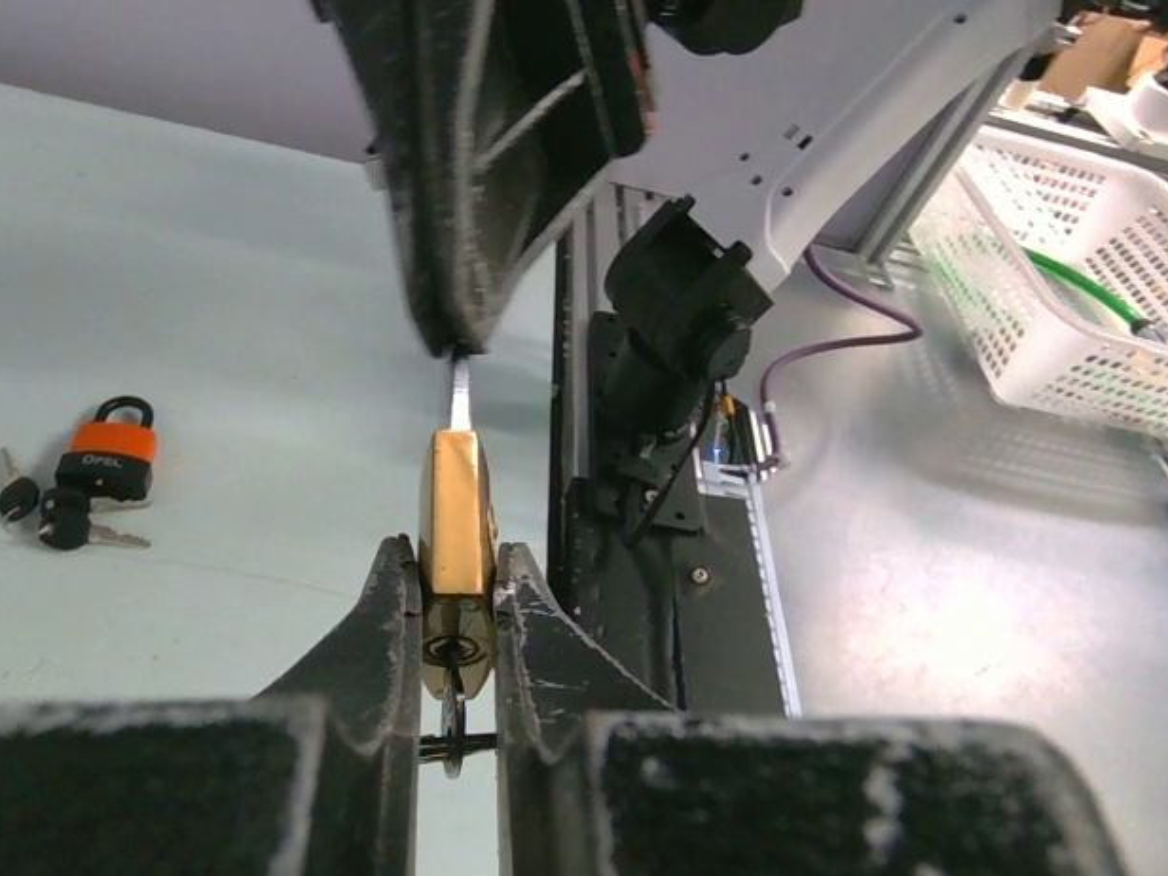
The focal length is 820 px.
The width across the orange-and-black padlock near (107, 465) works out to 1.7 inches.
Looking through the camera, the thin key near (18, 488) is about 16.8 inches away.
